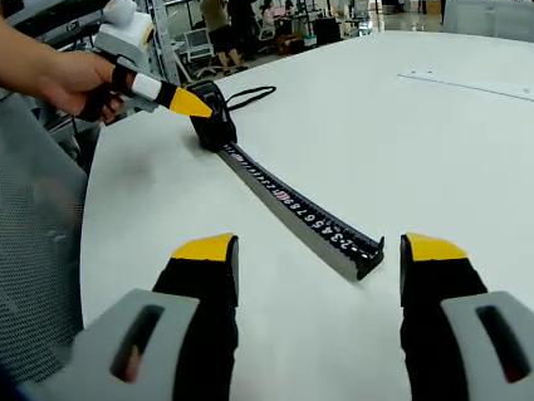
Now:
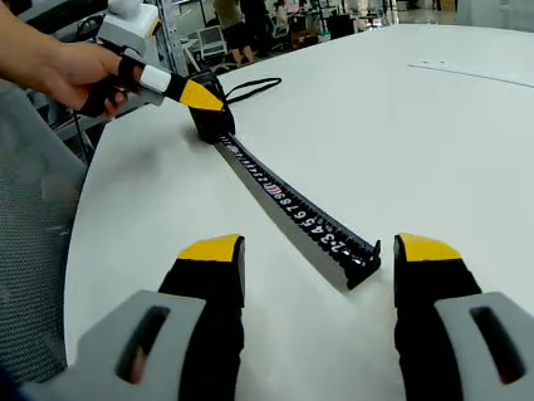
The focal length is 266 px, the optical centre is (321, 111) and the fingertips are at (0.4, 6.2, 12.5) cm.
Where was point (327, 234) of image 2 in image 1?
[336, 234]
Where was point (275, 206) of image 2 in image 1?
[286, 211]
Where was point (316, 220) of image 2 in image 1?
[324, 222]
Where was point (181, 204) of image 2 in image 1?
[190, 210]
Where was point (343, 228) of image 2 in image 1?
[350, 228]
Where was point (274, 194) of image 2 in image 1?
[283, 199]
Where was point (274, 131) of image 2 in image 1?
[275, 139]
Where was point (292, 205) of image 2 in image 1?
[301, 209]
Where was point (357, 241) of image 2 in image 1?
[363, 239]
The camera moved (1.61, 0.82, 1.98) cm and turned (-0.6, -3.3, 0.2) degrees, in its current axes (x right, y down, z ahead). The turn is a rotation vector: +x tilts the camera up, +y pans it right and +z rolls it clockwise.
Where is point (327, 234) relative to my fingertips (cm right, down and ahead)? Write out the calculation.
Same point in image 1: (336, 234)
Lens distortion: small
With the camera's turn undone = (336, 234) rotated by (0.6, 3.3, -0.2) degrees = (352, 231)
Parallax in x = 352 - 327 = 25 px
Pixels from centre = 352 - 321 = 31 px
Depth = (focal length * move right - pixels from centre * move ahead) / parallax = (266 * 1.61 - 31 * 1.98) / 25 = (428.26 - 61.38) / 25 = 366.88 / 25 = 14.7 cm
Right of the camera ~ 0.4 cm
Down from the camera ~ 7.3 cm
From the fingertips = (right, down, depth) - fingertips = (0.4, 7.3, 14.7) - (0.4, 6.2, 12.5) = (0.0, 1.1, 2.2) cm
Would the fingertips close on that exact spot? no
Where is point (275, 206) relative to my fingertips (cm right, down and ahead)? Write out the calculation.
Same point in image 1: (286, 211)
Lens distortion: small
With the camera's turn undone = (286, 211) rotated by (0.6, 3.3, -0.2) degrees = (302, 207)
Parallax in x = 302 - 275 = 27 px
Pixels from centre = 302 - 321 = -19 px
Depth = (focal length * move right - pixels from centre * move ahead) / parallax = (266 * 1.61 - (-19) * 1.98) / 27 = (428.26 - (-37.62)) / 27 = 465.88 / 27 = 17.3 cm
Right of the camera ~ -3.1 cm
Down from the camera ~ 6.6 cm
From the fingertips = (right, down, depth) - fingertips = (-3.1, 6.6, 17.3) - (0.4, 6.2, 12.5) = (-3.5, 0.4, 4.8) cm
Would the fingertips close on that exact spot? no
